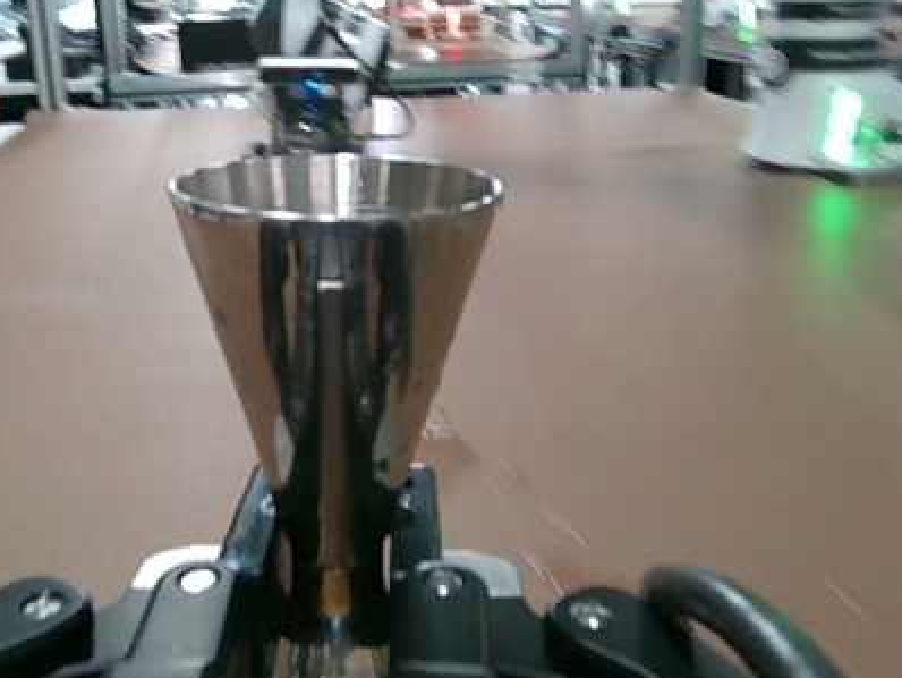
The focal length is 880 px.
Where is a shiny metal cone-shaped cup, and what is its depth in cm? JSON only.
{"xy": [332, 259], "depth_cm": 10.0}
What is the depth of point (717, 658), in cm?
10.3
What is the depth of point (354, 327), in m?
0.103
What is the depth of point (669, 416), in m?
0.468
